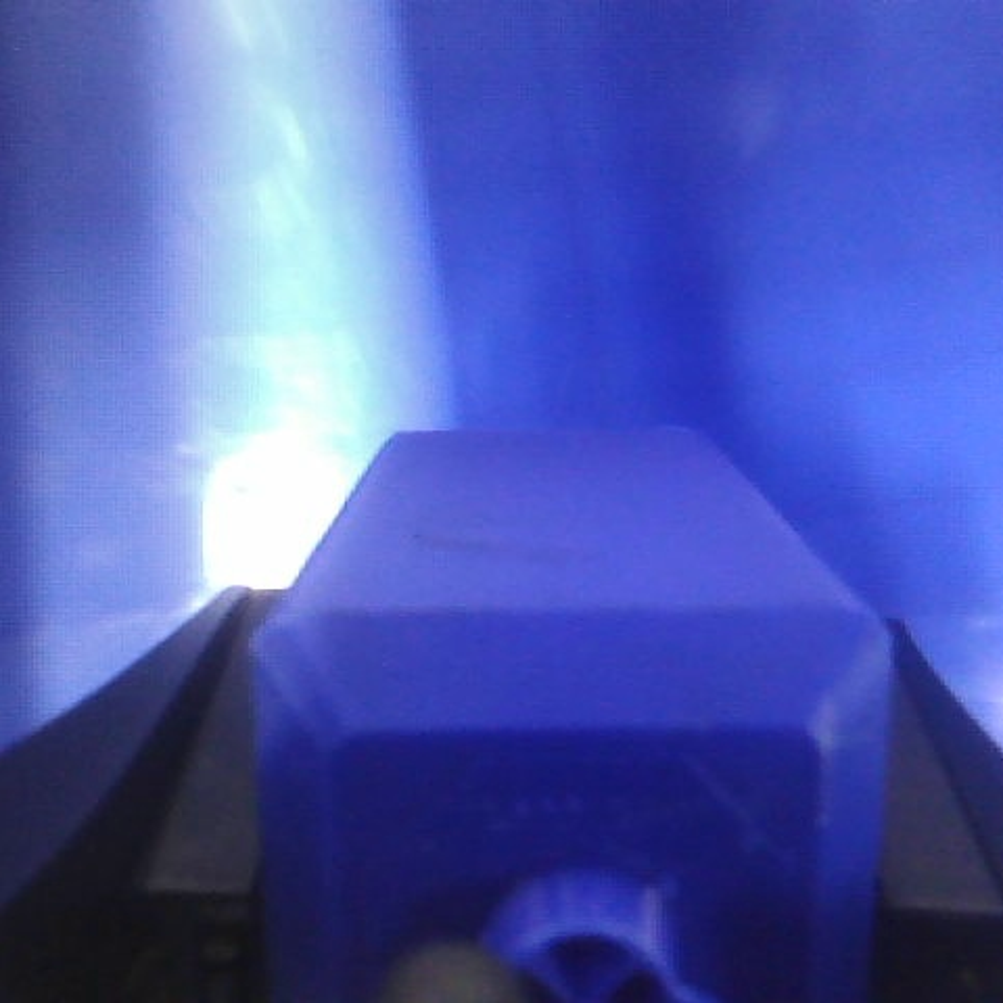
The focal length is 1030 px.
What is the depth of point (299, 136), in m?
0.246
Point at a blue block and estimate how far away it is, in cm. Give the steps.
Pixel: (573, 698)
Edges: (258, 716), (884, 716)
Apparent size = 884 - 258 = 626 px
Real size ~ 4.3 cm
Depth = focal length * real size / apparent size = 1030 * 4.3 / 626 = 7.1 cm
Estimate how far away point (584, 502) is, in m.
0.101
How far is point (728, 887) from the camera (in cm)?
6.9
